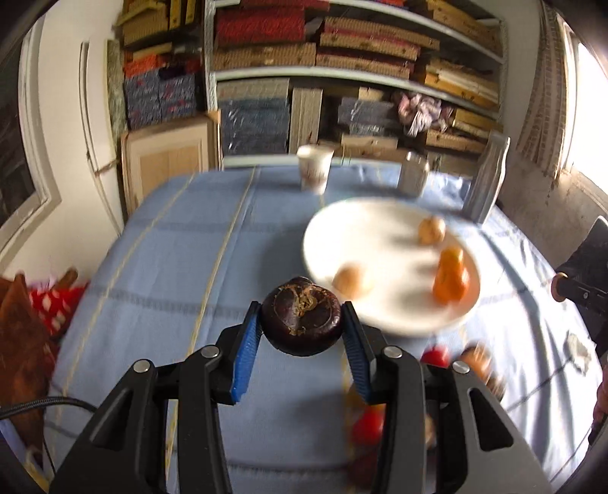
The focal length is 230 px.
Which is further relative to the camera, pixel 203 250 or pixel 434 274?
pixel 203 250

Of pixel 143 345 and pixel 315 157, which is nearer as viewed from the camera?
pixel 143 345

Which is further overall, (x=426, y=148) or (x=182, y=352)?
(x=426, y=148)

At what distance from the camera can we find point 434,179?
55.3 centimetres

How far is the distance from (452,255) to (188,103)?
4.704 feet

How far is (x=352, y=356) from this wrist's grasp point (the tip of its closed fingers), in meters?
0.045

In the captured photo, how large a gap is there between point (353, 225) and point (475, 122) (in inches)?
56.62

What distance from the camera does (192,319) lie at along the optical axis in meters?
0.239

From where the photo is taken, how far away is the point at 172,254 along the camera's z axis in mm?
316

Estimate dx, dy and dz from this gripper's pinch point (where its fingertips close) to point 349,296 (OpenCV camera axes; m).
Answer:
(0.051, 0.013, 0.110)

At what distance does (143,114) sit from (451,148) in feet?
6.251

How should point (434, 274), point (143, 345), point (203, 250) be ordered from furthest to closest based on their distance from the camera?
point (203, 250) > point (434, 274) > point (143, 345)

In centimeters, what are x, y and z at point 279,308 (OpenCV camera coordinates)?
(-1.0, 2.7, 10.8)

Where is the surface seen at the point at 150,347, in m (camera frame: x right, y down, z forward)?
(-0.166, 0.106, 0.203)

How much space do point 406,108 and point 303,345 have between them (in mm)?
1416

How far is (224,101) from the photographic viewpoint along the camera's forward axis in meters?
1.040

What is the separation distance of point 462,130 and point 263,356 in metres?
1.548

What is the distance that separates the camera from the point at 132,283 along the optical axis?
26.4 cm

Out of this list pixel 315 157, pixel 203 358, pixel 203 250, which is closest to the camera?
pixel 203 358

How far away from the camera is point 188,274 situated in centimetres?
29.0

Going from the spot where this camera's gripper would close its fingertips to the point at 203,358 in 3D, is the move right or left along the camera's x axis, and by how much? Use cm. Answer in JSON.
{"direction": "left", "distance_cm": 3.4}

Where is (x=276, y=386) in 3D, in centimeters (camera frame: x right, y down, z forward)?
(-2.2, 12.5, 18.9)

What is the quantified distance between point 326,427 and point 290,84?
1416 millimetres

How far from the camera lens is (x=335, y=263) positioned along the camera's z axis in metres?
0.304

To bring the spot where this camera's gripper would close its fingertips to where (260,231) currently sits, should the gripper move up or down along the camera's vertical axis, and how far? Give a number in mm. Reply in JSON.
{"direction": "up", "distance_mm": 66}

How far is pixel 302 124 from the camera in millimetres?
1176

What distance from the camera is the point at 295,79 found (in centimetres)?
106.3
